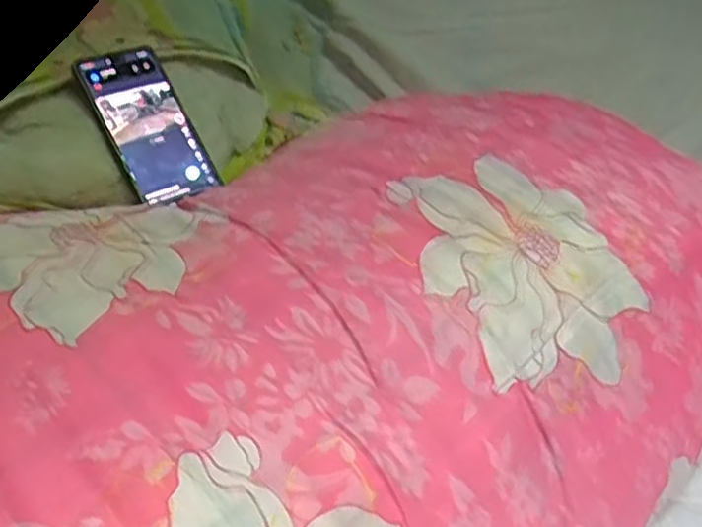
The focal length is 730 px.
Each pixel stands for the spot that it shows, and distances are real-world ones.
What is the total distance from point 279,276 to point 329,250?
41mm

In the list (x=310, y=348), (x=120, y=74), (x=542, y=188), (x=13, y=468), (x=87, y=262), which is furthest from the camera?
(x=120, y=74)

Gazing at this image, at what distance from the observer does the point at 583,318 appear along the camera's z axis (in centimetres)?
51.5

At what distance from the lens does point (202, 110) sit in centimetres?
68.5

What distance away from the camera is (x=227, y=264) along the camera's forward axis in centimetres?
48.9

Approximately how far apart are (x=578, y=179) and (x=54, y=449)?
0.443 m

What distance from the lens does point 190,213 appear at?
0.554 metres

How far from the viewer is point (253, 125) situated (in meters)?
0.696

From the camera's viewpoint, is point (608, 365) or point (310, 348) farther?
point (608, 365)

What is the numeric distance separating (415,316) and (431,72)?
53.5 cm

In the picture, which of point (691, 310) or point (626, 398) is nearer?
point (626, 398)

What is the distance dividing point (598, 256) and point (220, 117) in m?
0.365

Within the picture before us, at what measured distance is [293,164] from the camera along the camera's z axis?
0.615 m

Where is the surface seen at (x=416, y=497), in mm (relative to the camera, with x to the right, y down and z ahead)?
(36, 130, 405)

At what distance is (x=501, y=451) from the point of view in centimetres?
44.3

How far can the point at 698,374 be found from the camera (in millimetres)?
584

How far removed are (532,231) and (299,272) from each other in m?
0.181

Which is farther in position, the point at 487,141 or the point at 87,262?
the point at 487,141

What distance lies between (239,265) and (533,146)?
0.968 ft

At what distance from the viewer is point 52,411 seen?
0.390 metres

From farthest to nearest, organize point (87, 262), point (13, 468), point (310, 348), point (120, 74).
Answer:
point (120, 74) → point (87, 262) → point (310, 348) → point (13, 468)

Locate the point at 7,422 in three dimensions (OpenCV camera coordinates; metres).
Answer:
(-0.182, 0.084, 0.386)

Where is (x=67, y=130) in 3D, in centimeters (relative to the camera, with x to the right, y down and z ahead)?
(-24.1, -11.3, 61.9)
